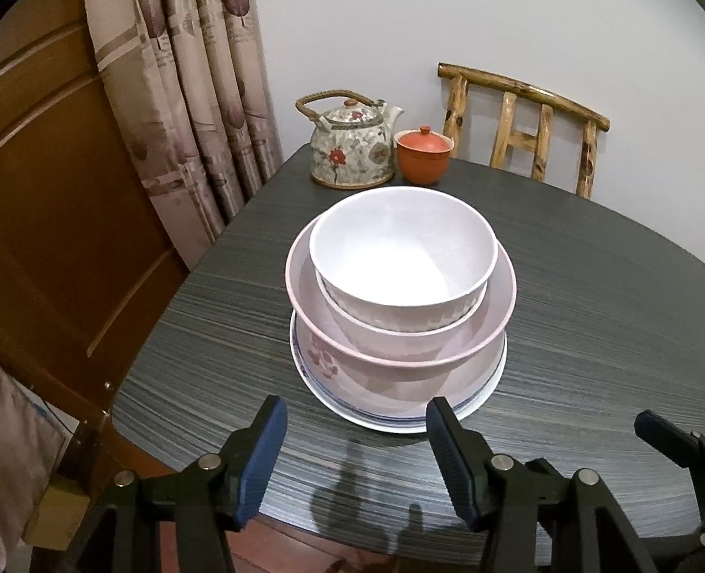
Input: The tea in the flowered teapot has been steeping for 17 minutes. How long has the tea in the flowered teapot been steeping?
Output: 17 minutes
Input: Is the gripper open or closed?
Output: The gripper is open, with a wide gap between its fingers.
Input: What's the camera's distance to the flowered teapot located at x=351, y=143? Tell me briefly.
Output: It's 39.2 cm away.
Input: Which one is less deep in the scene, the point located at x=180, y=93 or the white bowl located at x=403, y=253? Tell me briefly.
Output: The white bowl is closer.
Input: Compute the norm of the vector from the flowered teapot located at x=351, y=143 to the white bowl located at x=403, y=253. Tell me briefly.
Output: Close to 24.1 cm.
Input: the lidded orange cup located at x=423, y=156 vs the wooden chair located at x=543, y=140, which is further away
Tell me briefly.
Output: That would be the wooden chair.
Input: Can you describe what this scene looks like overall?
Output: A dark, wood-grained table stands near a pale wall, with a stack of white and pinkish bowls on it. Behind the stack are a flowered teapot with a woven-looking handle and a small orange lidded pot, and a rustic wooden chair is on the far side. A patterned curtain and a brown wooden door or panel are on the left, and black gripper parts show along the bottom.
